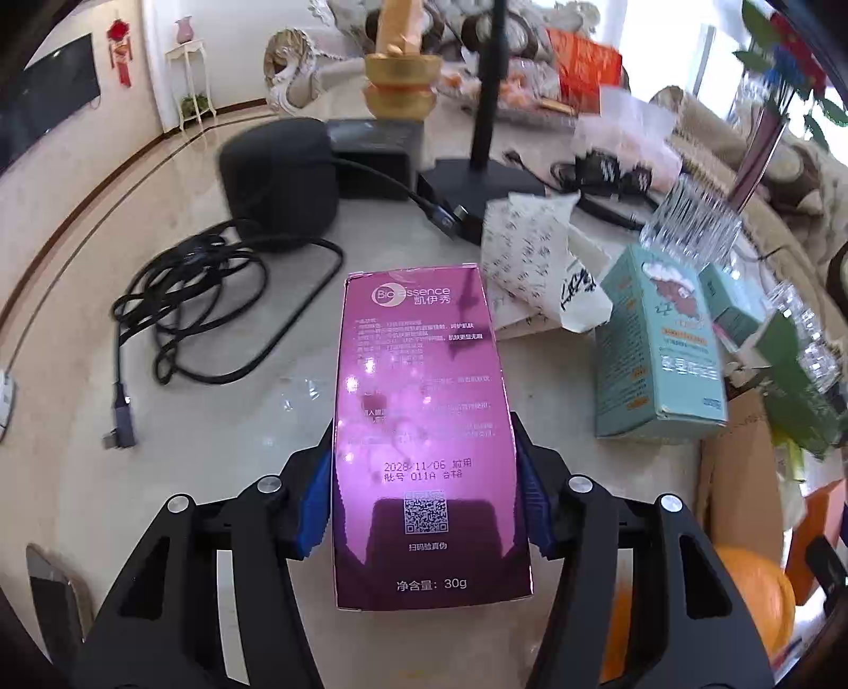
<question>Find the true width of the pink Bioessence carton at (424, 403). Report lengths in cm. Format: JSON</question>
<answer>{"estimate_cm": 5.8}</answer>
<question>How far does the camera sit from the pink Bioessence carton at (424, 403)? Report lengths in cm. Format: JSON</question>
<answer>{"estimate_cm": 10.5}</answer>
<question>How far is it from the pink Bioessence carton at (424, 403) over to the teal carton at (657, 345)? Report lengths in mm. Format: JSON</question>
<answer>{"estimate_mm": 92}</answer>
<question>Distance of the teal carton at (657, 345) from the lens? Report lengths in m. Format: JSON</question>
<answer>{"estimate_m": 0.103}</answer>
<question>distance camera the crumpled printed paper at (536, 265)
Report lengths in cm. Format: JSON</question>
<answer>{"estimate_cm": 13.5}</answer>
